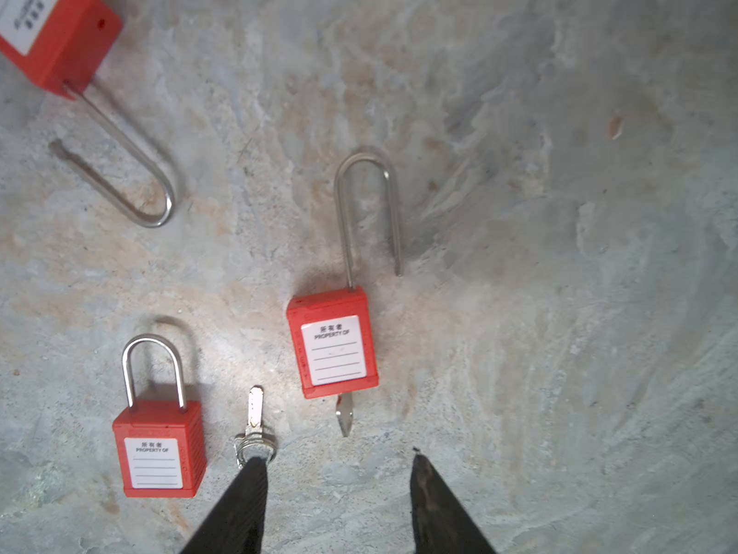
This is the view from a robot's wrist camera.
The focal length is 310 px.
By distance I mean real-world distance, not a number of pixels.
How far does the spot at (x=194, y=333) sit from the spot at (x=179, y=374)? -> 2.2 cm
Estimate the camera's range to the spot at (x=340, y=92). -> 14.5 cm
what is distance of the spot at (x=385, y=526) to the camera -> 20.0 cm
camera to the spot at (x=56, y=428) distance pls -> 15.4 cm
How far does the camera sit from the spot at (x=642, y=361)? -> 19.8 cm
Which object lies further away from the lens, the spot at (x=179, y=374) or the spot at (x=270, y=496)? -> The spot at (x=270, y=496)
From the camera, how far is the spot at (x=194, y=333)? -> 15.6 cm
